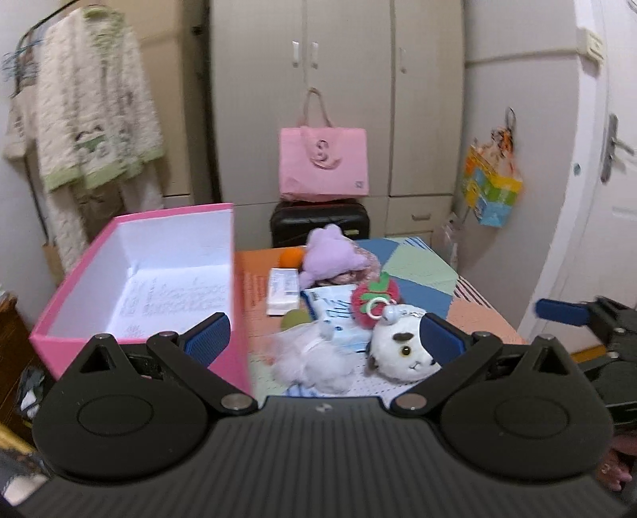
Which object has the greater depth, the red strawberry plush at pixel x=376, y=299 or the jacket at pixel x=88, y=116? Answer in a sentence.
When the red strawberry plush at pixel x=376, y=299 and the jacket at pixel x=88, y=116 are compared by camera distance, the farther is the jacket.
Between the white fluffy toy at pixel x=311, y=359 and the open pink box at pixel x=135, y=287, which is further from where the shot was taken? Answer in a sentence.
Of the open pink box at pixel x=135, y=287 and the white fluffy toy at pixel x=311, y=359, the one farther from the camera is the open pink box.
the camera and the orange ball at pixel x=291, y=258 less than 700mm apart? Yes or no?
yes
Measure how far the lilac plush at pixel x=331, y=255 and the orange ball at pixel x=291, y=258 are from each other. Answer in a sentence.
The vector from the lilac plush at pixel x=331, y=255 to the orange ball at pixel x=291, y=258 has a length of 66mm.
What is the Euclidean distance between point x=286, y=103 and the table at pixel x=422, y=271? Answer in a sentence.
Taking depth into account, point x=286, y=103 and the table at pixel x=422, y=271 are 833mm apart.
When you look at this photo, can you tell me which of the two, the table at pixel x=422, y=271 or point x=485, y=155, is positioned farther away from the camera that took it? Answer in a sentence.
Measured from the camera, the farther of the table at pixel x=422, y=271 and point x=485, y=155 is point x=485, y=155.
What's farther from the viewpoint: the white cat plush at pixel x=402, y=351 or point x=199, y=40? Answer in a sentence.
Between the white cat plush at pixel x=402, y=351 and point x=199, y=40, the greater distance from the camera belongs to point x=199, y=40.
